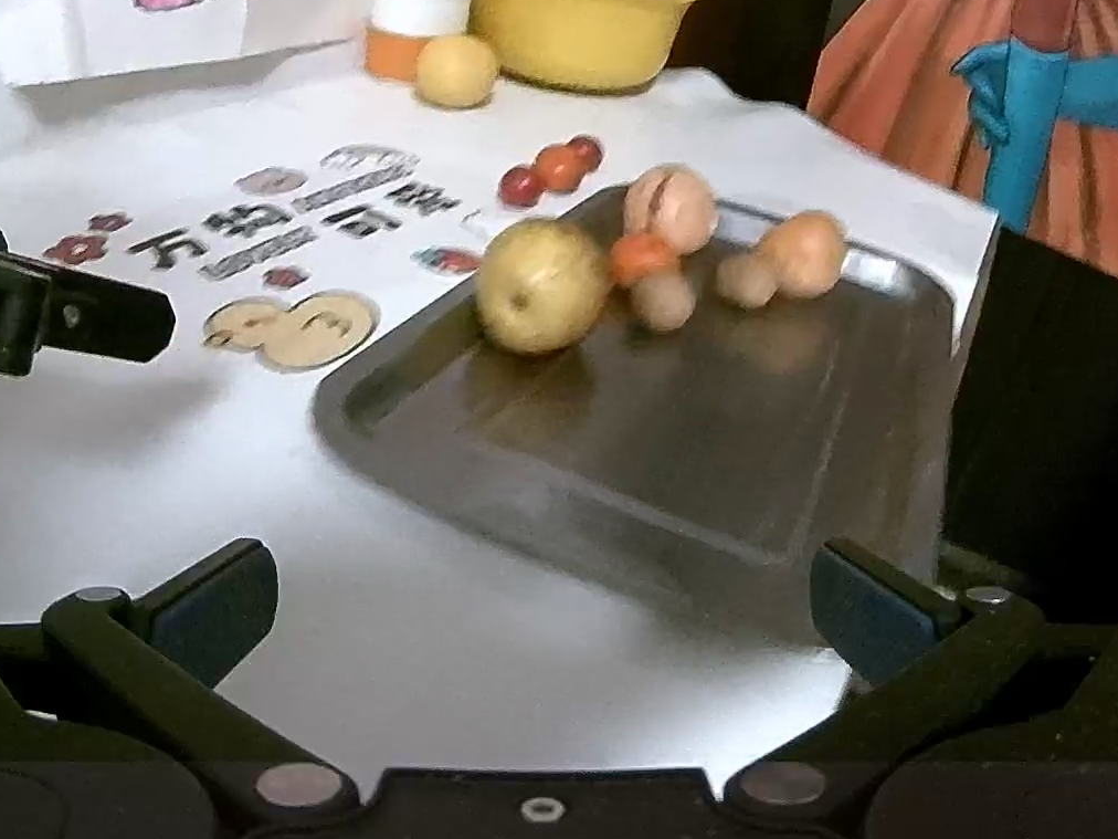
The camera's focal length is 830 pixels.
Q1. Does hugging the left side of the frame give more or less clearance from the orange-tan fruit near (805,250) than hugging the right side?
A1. More.

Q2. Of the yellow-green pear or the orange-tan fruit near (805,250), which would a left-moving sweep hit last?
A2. The yellow-green pear.

